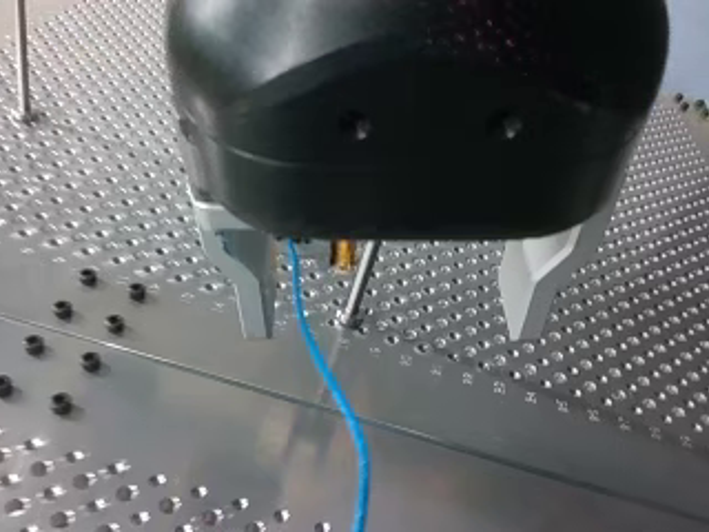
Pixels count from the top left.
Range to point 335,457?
34.4 cm
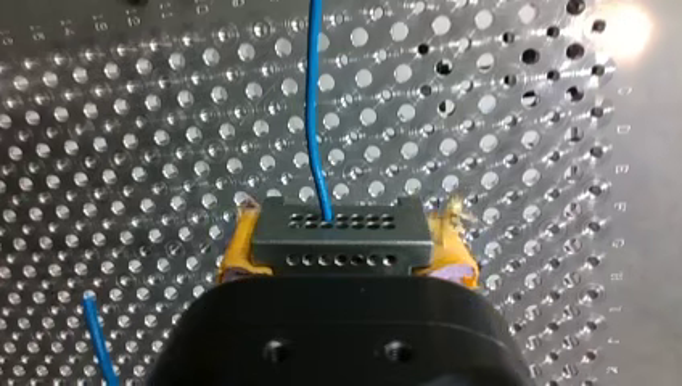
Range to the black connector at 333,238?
11.4 cm
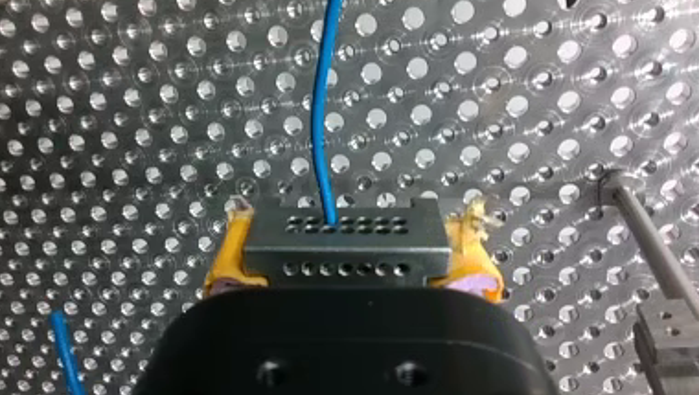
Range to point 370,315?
8.1 cm
